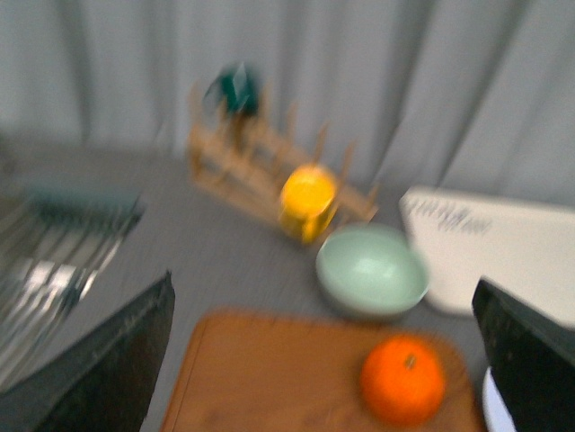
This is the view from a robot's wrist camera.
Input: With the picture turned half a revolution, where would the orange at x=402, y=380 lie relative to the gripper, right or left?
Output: Left
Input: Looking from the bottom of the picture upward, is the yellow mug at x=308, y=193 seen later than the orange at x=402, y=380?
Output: Yes
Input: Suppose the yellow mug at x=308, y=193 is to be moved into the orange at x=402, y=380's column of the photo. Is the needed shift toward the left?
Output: No
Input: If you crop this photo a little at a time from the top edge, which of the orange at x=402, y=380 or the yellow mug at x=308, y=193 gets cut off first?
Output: The yellow mug
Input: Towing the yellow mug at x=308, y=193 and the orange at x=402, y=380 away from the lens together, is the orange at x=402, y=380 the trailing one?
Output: Yes
